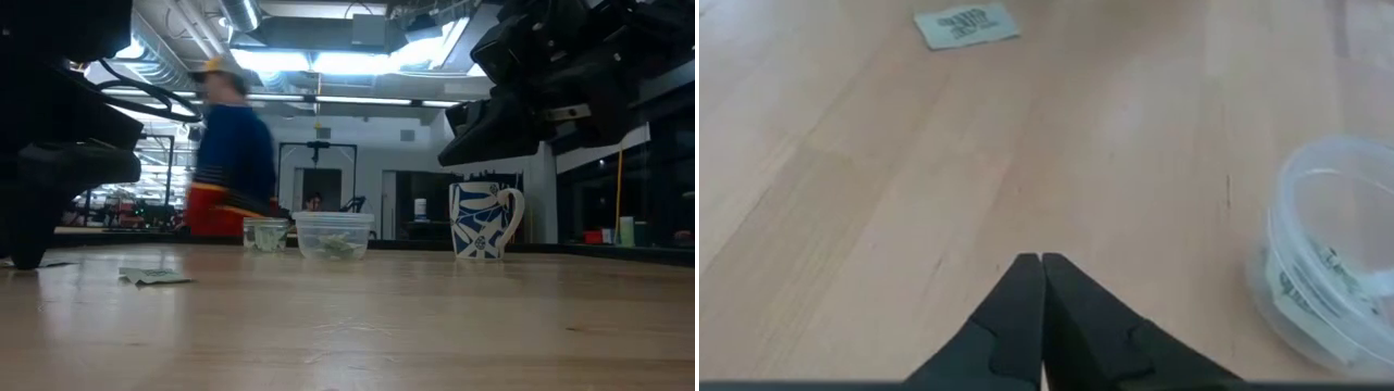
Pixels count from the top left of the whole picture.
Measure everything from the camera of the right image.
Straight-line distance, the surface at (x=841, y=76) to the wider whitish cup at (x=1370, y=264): 29 centimeters.
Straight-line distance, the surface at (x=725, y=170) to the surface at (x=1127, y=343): 21 centimeters.
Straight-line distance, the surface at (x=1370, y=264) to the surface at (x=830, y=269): 26 centimeters.
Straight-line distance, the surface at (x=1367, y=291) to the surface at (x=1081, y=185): 14 centimeters.
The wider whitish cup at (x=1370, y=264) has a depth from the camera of 27 centimeters.
